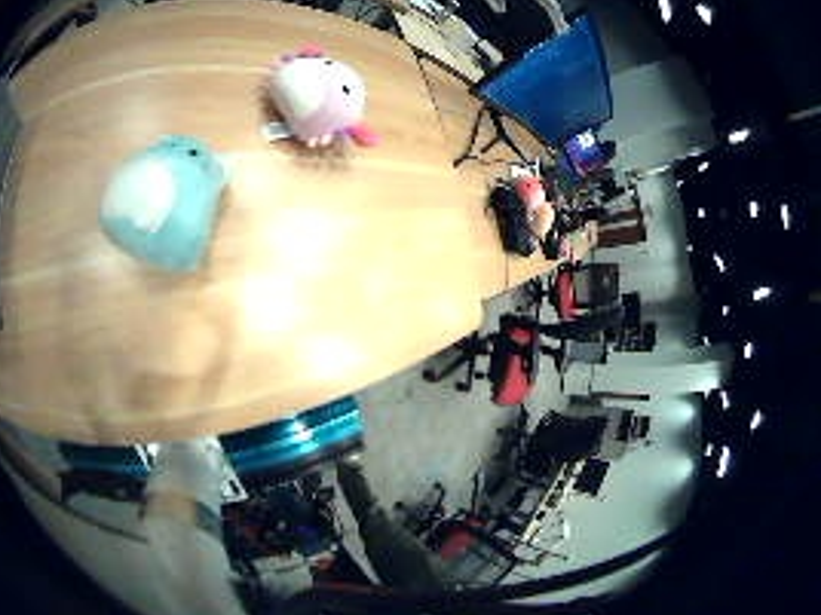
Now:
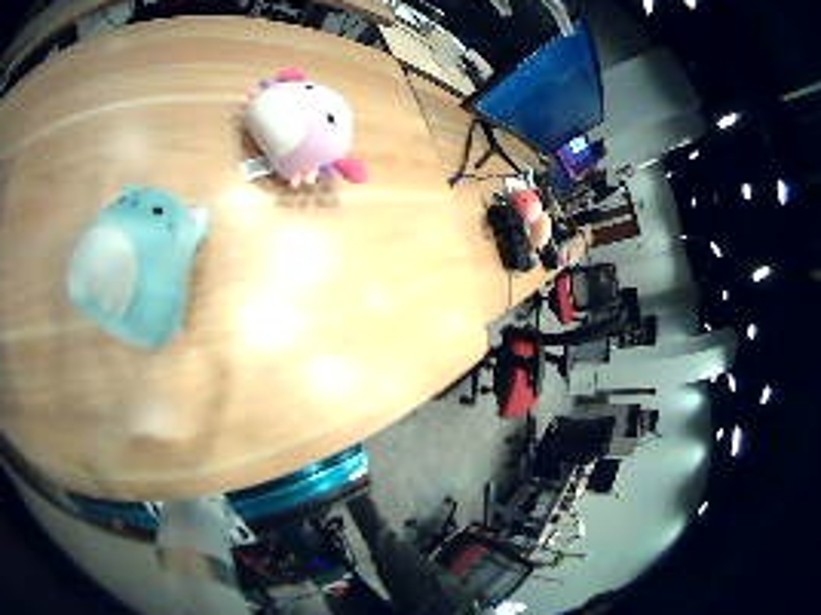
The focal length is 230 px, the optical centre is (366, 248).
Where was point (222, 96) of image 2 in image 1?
[245, 68]
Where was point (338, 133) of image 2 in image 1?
[352, 103]
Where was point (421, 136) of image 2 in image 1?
[429, 116]
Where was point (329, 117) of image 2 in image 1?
[345, 89]
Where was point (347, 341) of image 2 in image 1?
[350, 293]
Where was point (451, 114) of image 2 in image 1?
[459, 99]
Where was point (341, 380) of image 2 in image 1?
[342, 330]
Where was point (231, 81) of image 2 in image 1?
[254, 55]
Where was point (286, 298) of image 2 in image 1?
[296, 247]
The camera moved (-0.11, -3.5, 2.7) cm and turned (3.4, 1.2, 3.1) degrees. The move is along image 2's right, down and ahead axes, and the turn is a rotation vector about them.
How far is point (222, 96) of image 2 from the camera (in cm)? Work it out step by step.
In image 1: (245, 68)
Lens distortion: too large to triangulate
Depth by eye ≈ 24.6 cm
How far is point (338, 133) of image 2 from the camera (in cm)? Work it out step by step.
In image 1: (352, 103)
Lens distortion: too large to triangulate
Depth by eye ≈ 22.9 cm
